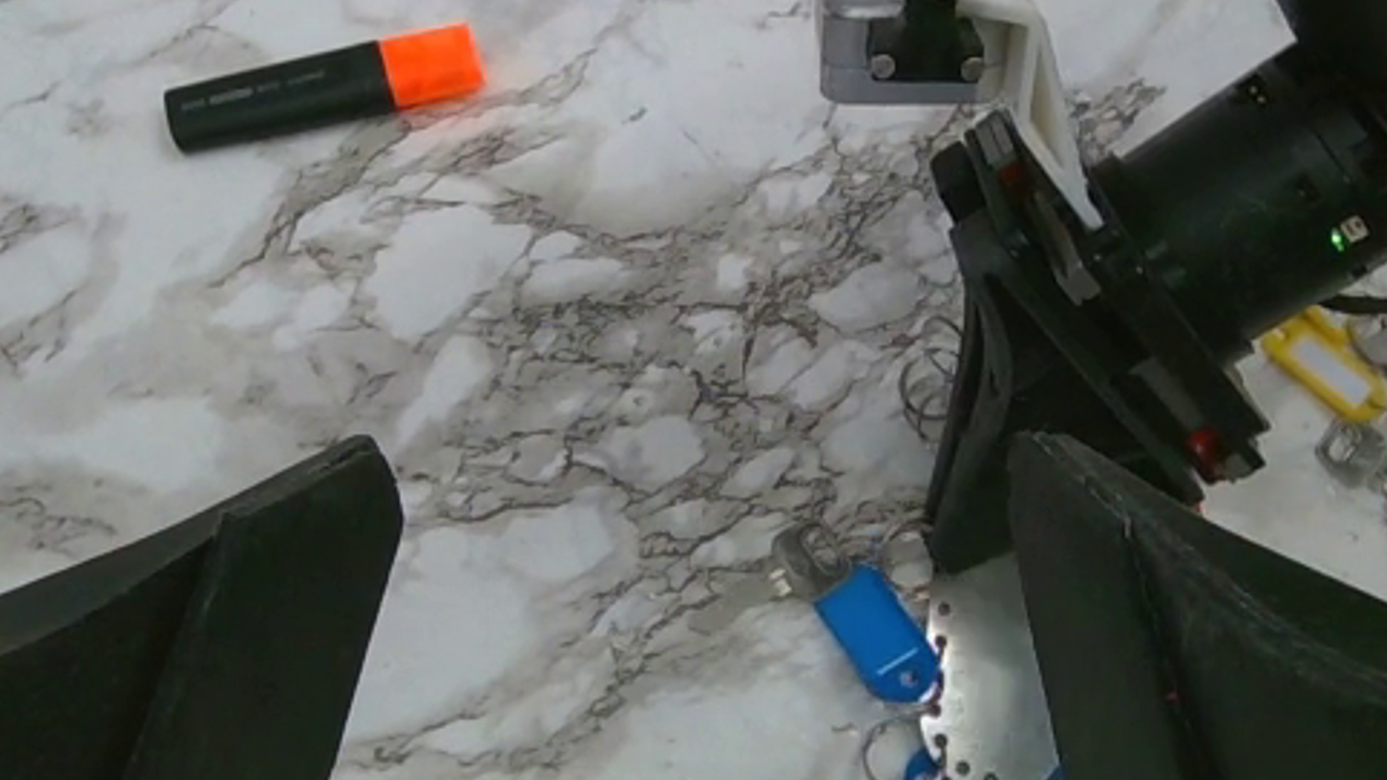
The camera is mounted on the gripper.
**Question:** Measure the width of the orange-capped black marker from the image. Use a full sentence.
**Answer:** Edge to edge, the orange-capped black marker spans 1 inch.

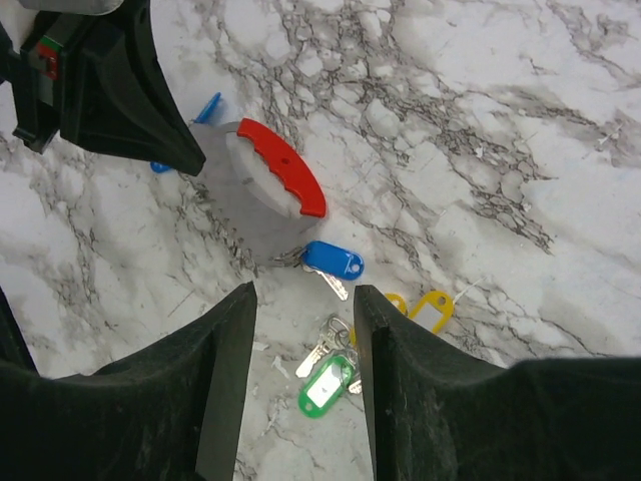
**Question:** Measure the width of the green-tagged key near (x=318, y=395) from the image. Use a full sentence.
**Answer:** Edge to edge, the green-tagged key near (x=318, y=395) spans 1 inch.

